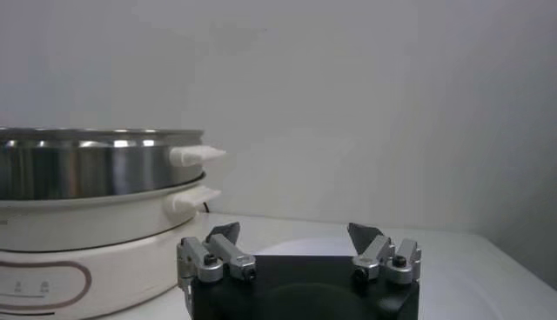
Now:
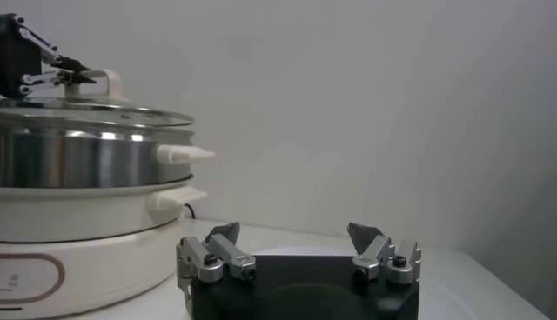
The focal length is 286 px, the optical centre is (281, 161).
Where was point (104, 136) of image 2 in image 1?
[116, 144]
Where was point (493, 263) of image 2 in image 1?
[509, 243]
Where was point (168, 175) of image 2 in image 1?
[182, 176]
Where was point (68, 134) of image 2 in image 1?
[81, 145]
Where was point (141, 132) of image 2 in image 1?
[152, 137]
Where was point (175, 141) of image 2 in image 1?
[186, 142]
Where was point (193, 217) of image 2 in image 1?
[207, 211]
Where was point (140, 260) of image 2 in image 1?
[160, 261]
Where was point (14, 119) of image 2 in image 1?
[28, 134]
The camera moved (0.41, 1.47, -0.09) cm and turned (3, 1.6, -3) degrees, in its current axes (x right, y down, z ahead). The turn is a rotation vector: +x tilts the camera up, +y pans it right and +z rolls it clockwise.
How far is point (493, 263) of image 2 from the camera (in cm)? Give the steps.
Same point in image 1: (509, 243)
Lens distortion: small
Corrected for the turn = (509, 243) rotated by (-3, -1.6, 3) degrees = (495, 269)
Parallax in y = 269 − 263 = 6 px, too small to triangulate
Depth ≈ 63.4 cm
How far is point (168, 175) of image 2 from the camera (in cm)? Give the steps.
Same point in image 1: (182, 176)
Lens distortion: small
Corrected for the turn = (182, 176) rotated by (-3, -1.6, 3) degrees = (172, 186)
Parallax in y = 186 − 175 = 11 px
Pixels from centre = 186 − 161 = 25 px
Depth = (focal length × move down − pixels from centre × move ahead) ÷ parallax = (286 × 1.47 − 25 × (-0.09)) ÷ 11 = (420.42 − (-2.25)) ÷ 11 = 422.67 ÷ 11 = 38.4 cm
